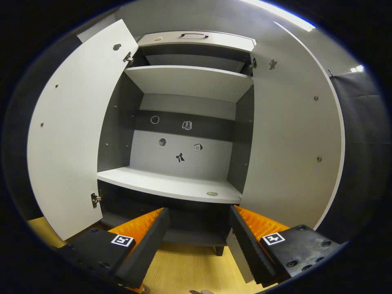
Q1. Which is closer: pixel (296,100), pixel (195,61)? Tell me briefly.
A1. That would be pixel (296,100).

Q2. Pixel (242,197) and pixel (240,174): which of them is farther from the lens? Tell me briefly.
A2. It would be pixel (240,174).

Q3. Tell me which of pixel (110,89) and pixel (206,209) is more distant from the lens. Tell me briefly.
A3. Pixel (206,209) is more distant.

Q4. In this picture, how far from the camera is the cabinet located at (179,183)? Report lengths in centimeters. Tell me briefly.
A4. 44.7 cm, roughly.

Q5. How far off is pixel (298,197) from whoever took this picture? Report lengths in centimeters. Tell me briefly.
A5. Pixel (298,197) sits about 13.7 cm away.

